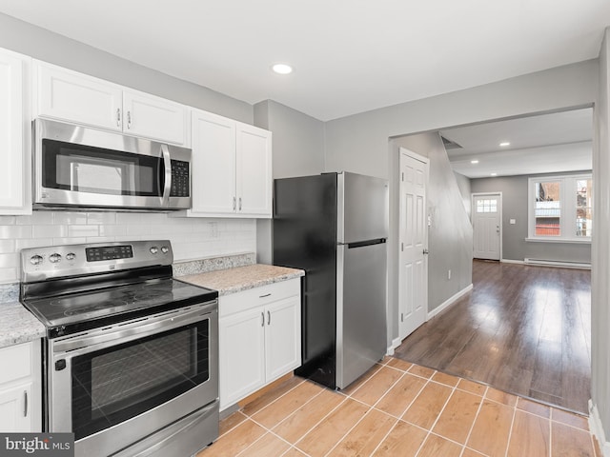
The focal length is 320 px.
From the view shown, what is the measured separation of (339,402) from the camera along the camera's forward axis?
2428 mm

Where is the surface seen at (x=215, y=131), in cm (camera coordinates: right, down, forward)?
(-66, -72, 241)

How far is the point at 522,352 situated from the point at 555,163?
19.0 feet

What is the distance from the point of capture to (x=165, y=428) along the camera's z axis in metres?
1.72

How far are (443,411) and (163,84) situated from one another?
3154 millimetres

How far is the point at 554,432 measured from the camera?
206 cm

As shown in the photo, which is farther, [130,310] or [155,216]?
[155,216]

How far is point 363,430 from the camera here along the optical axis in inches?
82.5

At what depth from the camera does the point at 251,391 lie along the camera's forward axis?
226 cm

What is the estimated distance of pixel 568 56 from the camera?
2.15 meters

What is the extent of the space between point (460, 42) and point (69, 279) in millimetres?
2751

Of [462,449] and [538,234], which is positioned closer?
[462,449]

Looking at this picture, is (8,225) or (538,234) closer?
(8,225)

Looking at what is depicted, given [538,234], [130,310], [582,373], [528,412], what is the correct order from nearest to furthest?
[130,310] → [528,412] → [582,373] → [538,234]

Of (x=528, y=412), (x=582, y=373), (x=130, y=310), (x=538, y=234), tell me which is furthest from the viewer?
(x=538, y=234)

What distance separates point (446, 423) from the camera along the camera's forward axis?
2170 mm

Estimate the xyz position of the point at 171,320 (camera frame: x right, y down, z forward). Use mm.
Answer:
(-714, 490, 1722)

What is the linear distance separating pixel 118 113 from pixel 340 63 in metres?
1.49

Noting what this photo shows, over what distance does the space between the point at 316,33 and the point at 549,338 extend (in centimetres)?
396

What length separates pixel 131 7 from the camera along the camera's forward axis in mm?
1679

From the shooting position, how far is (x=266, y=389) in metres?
2.56

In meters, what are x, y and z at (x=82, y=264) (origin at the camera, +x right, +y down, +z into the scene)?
(-1.33, 0.21, 1.92)

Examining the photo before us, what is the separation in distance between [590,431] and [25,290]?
3.46 m
